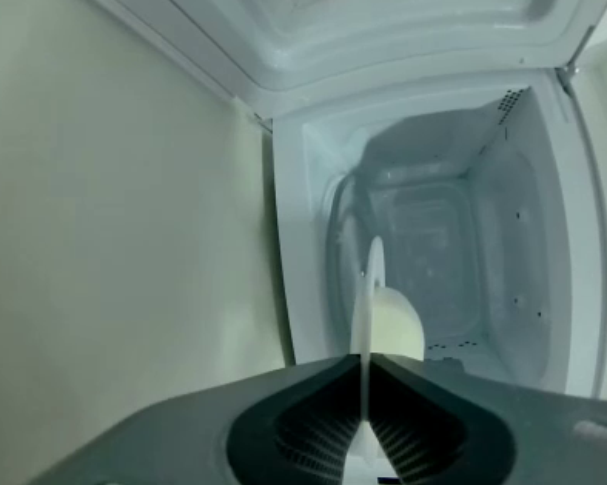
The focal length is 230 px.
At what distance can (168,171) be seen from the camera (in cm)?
12.4

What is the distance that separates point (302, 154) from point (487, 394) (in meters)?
0.180

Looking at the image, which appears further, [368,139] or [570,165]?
[368,139]

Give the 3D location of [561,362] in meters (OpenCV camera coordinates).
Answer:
(0.174, 0.089, 0.087)

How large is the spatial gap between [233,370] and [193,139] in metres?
0.147

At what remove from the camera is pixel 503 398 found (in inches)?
1.79

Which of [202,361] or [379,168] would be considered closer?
[202,361]

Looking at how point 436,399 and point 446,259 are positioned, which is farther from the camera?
point 446,259

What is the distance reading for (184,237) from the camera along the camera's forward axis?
0.431ft

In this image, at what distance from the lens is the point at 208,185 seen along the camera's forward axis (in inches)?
5.90

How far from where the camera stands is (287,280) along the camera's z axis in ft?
0.577

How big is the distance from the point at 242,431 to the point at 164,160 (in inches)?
5.05

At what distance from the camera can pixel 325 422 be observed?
0.079 metres

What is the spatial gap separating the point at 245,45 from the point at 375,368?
17.8cm

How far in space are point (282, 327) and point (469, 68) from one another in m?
0.243

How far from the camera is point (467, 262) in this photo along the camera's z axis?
1.041ft

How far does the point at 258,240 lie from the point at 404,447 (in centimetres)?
16.3

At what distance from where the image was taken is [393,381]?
0.257 ft

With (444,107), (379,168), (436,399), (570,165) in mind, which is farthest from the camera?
(379,168)

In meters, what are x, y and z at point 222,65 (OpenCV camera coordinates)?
(-0.053, -0.103, 0.121)

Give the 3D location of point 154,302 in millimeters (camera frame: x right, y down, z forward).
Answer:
(-75, 29, 111)

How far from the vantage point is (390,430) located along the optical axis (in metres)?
0.080

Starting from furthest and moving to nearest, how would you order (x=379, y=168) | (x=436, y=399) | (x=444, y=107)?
(x=379, y=168)
(x=444, y=107)
(x=436, y=399)
